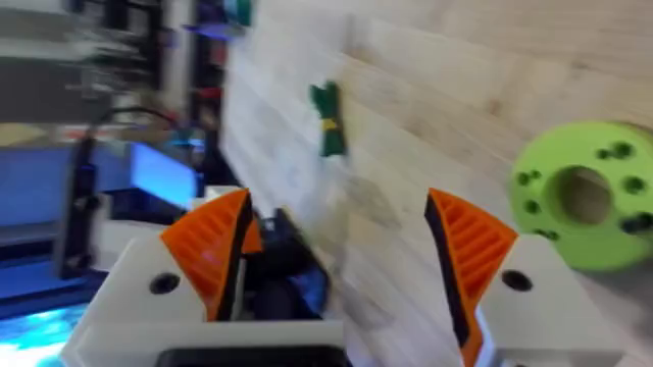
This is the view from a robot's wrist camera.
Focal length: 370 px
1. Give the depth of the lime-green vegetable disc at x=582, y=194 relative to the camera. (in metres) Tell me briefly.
Looks like 0.232 m.
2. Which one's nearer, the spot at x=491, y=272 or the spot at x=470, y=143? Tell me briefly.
Closer: the spot at x=491, y=272
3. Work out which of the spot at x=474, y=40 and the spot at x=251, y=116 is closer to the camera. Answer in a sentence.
The closer one is the spot at x=474, y=40.
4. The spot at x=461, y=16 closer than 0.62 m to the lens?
yes
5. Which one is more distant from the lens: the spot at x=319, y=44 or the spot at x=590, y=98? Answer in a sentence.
It's the spot at x=319, y=44.
